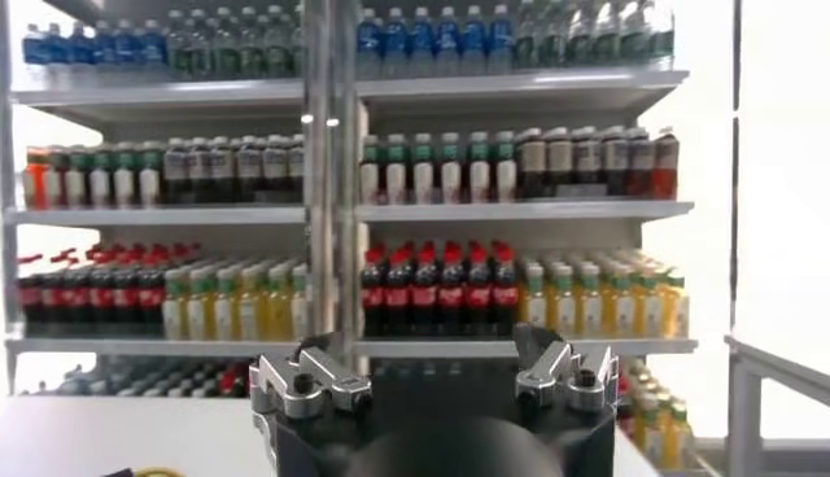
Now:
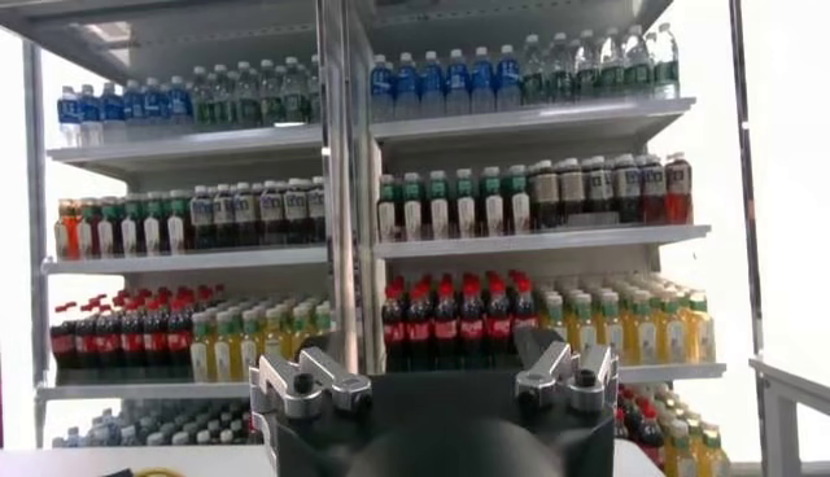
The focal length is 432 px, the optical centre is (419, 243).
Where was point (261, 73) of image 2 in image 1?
[242, 21]
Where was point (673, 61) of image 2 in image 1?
[670, 31]
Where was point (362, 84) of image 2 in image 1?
[349, 40]
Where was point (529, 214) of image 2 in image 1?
[515, 183]
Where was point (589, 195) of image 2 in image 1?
[576, 165]
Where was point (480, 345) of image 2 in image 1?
[458, 313]
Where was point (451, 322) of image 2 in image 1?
[430, 288]
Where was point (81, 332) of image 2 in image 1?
[48, 285]
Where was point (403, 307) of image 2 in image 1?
[383, 272]
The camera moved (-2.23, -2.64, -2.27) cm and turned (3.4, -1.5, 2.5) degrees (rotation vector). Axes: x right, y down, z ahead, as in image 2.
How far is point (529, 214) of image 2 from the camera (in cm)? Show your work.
Match in image 1: (515, 183)
Lens distortion: small
With the camera's turn undone = (515, 183) rotated by (-3.4, 1.5, -2.5) degrees = (524, 204)
Disparity in y = 204 - 214 = -10 px
Pixels from centre = 204 - 243 = -39 px
Depth = (focal length * move down - pixels from centre * move ahead) / disparity = (432 * (-2.64) - (-39) * (-2.27)) / (-10) = (-1140.48 - 88.53) / (-10) = -1229.01 / (-10) = 122.9 cm
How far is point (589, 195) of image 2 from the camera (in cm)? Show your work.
Match in image 1: (576, 165)
Lens distortion: small
With the camera's turn undone = (576, 165) rotated by (-3.4, 1.5, -2.5) degrees = (584, 184)
Disparity in y = 184 - 195 = -11 px
Pixels from centre = 184 - 243 = -59 px
Depth = (focal length * move down - pixels from centre * move ahead) / disparity = (432 * (-2.64) - (-59) * (-2.27)) / (-11) = (-1140.48 - 133.93) / (-11) = -1274.41 / (-11) = 115.9 cm
